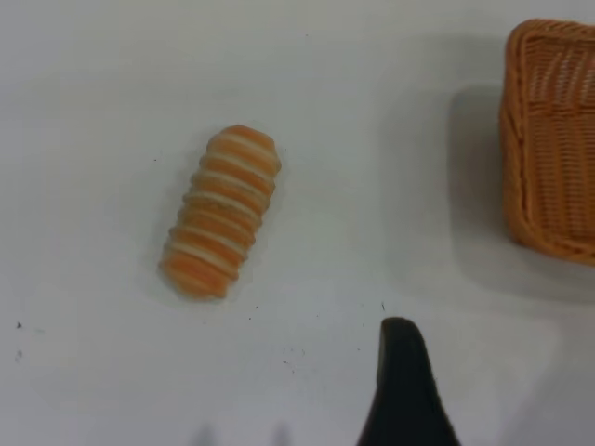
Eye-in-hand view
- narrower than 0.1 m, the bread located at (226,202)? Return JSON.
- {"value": true}
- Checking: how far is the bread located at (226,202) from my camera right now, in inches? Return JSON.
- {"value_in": 17.0}
